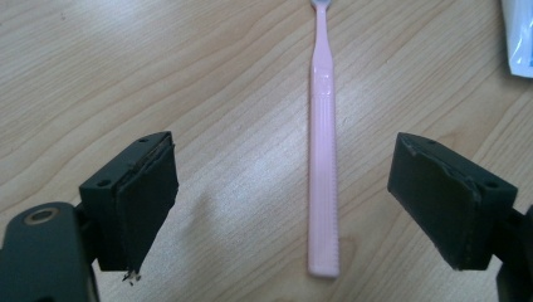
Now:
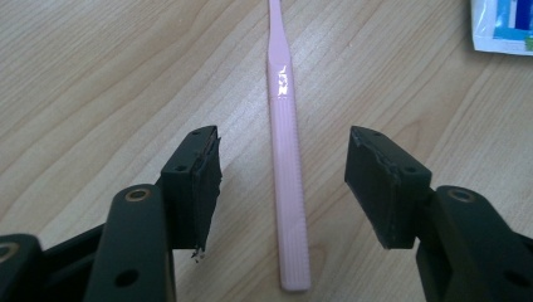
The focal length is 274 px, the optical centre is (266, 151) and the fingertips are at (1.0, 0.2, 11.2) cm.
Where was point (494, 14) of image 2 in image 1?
[530, 46]
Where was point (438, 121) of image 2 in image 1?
[474, 136]
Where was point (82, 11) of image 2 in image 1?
[156, 16]
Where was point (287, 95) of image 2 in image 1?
[328, 95]
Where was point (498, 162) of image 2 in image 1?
out of view
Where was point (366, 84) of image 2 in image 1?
[402, 96]
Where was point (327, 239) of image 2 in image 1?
[358, 233]
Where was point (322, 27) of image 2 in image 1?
[362, 45]
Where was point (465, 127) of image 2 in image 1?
[503, 145]
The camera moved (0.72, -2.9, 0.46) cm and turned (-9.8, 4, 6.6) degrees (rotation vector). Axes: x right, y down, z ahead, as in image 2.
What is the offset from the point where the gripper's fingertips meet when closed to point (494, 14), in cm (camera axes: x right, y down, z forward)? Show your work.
Same point in image 1: (530, 46)
Lens distortion: small
Without the rotation = (530, 46) rotated by (9.8, -4, -6.6) degrees = (501, -34)
Shift in y = -34 - 14 = -48 px
Pixels from centre = -34 - 151 = -185 px
Depth = (focal length * move down - pixels from centre * move ahead) / shift = (274 * (-2.9) - (-185) * 0.46) / (-48) = (-794.6 - (-85.1)) / (-48) = -709.5 / (-48) = 14.8 cm
Right of the camera = (x - centre x) * depth / focal length = (494 - 266) * 14.8 / 274 = 12.3 cm
Down from the camera = (y - centre y) * depth / focal length = (14 - 151) * 14.8 / 274 = -7.4 cm
Offset = (right, down, depth) - fingertips = (12.3, -7.4, 14.8) - (1.0, 0.2, 11.2) = (11.3, -7.6, 3.6) cm
Between the fingers? no
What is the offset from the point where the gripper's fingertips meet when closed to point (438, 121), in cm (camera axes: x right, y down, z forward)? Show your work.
Same point in image 1: (474, 136)
Lens distortion: small
Without the rotation = (474, 136) rotated by (9.8, -4, -6.6) degrees = (445, 67)
Shift in y = 67 - 121 = -54 px
Pixels from centre = 67 - 151 = -84 px
Depth = (focal length * move down - pixels from centre * move ahead) / shift = (274 * (-2.9) - (-84) * 0.46) / (-54) = (-794.6 - (-38.64)) / (-54) = -755.96 / (-54) = 14.0 cm
Right of the camera = (x - centre x) * depth / focal length = (438 - 266) * 14.0 / 274 = 8.8 cm
Down from the camera = (y - centre y) * depth / focal length = (121 - 151) * 14.0 / 274 = -1.5 cm
Offset = (right, down, depth) - fingertips = (8.8, -1.5, 14.0) - (1.0, 0.2, 11.2) = (7.8, -1.7, 2.8) cm
Between the fingers? no
